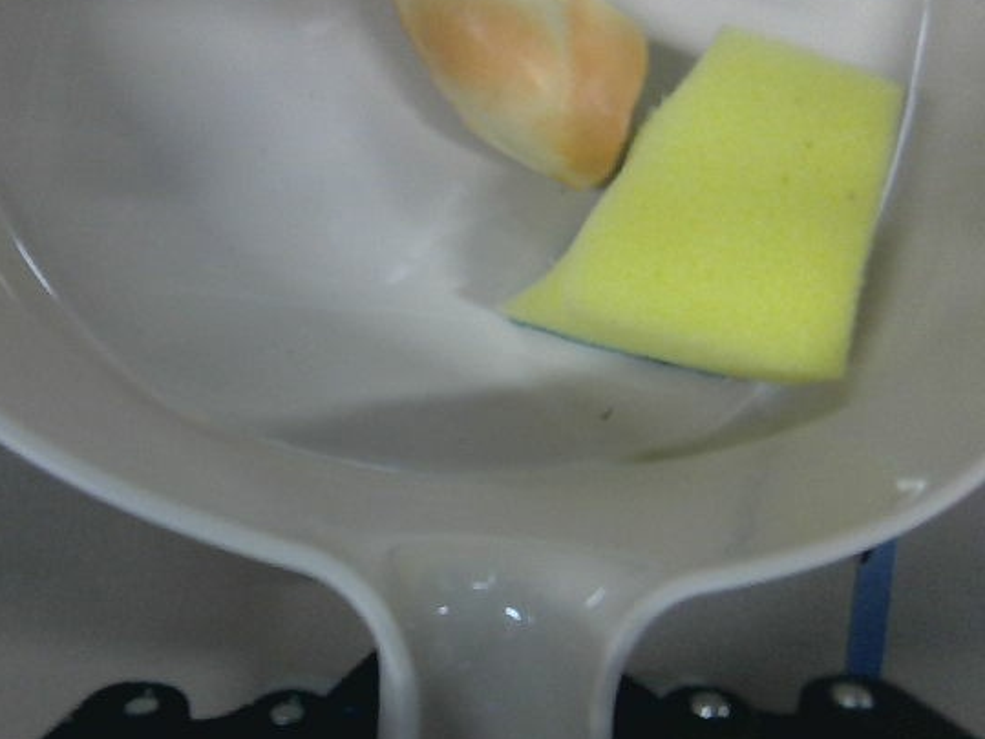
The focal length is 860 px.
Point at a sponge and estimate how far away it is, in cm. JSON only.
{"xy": [719, 260], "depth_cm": 16.9}
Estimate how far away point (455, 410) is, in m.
0.19
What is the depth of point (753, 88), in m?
0.17
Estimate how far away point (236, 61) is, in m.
0.18
